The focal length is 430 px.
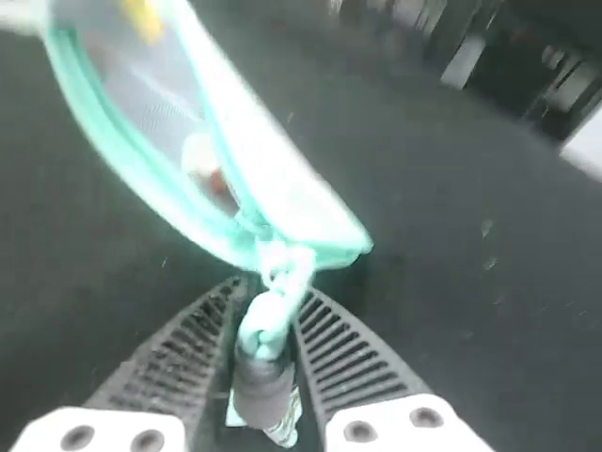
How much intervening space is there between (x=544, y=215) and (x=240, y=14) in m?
0.375

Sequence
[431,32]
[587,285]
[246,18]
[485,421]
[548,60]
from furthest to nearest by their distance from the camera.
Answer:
[548,60], [431,32], [246,18], [587,285], [485,421]

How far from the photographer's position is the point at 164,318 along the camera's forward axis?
0.245 meters

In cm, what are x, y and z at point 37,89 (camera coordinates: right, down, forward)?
(-20.8, -10.5, 34.5)

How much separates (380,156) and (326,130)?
0.175 feet

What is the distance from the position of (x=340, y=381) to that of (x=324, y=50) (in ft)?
1.452

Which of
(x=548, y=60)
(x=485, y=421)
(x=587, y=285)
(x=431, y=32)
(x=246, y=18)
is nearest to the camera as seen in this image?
(x=485, y=421)

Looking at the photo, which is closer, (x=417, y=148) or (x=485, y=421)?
(x=485, y=421)

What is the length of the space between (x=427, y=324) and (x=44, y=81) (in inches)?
13.87

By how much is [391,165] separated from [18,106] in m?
0.302

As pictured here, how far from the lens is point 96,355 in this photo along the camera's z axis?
0.741ft

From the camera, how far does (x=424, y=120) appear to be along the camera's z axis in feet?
1.388

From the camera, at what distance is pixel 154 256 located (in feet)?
0.883

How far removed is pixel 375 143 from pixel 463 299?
0.520 ft

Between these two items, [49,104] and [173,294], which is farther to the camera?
[49,104]

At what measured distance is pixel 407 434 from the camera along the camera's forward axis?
0.074 meters

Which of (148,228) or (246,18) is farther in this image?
(246,18)

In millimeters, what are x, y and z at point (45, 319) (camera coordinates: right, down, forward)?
(-135, 54, 232)

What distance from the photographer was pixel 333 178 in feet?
1.136

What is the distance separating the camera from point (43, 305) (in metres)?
0.237

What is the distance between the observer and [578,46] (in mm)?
1453

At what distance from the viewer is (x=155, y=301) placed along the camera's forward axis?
0.823 feet

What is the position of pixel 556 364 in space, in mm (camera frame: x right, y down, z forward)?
(170, 94, 279)
